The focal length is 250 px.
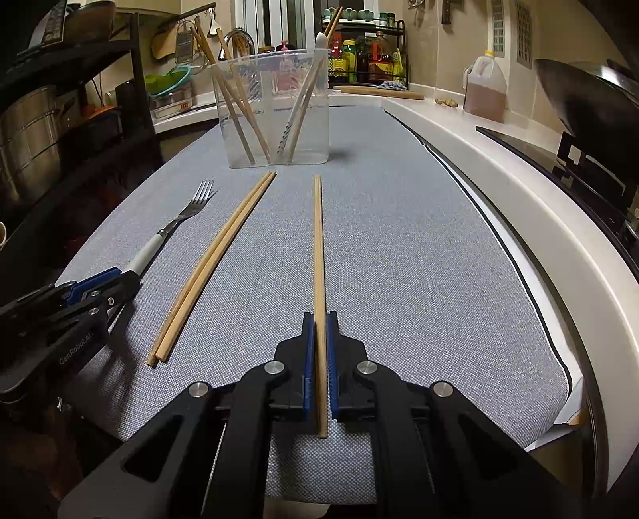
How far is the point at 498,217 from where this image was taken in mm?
196

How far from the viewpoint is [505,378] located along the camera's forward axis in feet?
0.305

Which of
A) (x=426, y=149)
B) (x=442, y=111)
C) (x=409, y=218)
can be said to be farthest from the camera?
(x=442, y=111)

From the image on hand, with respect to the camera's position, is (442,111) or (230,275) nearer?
(230,275)

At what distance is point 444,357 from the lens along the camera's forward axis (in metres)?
0.111

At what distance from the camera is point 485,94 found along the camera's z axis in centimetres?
49.5

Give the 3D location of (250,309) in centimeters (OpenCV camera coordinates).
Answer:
(-4.1, 2.9, 14.2)

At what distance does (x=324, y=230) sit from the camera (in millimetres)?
195

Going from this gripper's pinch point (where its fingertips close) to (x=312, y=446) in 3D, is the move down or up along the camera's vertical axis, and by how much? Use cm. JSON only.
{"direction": "down", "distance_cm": 4.4}

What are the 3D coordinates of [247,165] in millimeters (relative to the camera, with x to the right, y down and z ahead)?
(-99, -131, 310)

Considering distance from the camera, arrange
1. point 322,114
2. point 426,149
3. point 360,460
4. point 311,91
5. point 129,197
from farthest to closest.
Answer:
point 426,149 → point 129,197 → point 322,114 → point 311,91 → point 360,460

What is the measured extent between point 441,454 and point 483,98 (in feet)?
2.861

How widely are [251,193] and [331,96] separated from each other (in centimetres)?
59.7

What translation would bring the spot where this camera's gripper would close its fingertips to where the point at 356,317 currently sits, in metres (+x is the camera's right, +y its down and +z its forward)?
(0.020, -0.004, 0.006)

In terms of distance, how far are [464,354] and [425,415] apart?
0.215ft

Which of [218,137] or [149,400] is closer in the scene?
[149,400]

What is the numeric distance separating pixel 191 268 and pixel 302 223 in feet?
0.321

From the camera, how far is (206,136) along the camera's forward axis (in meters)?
0.514

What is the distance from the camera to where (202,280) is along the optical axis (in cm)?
15.5

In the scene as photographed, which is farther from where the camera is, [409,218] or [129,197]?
[129,197]

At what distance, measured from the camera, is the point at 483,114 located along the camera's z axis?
0.545 metres

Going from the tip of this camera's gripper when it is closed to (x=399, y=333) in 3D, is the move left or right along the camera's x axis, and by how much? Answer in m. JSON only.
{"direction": "right", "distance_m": 0.043}

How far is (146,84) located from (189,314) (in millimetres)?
1321

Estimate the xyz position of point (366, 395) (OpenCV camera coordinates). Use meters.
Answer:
(0.015, 0.044, 0.070)

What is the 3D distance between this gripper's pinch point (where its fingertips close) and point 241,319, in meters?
0.048

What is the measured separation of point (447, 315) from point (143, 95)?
1.019 m

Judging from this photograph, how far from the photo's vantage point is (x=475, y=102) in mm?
538
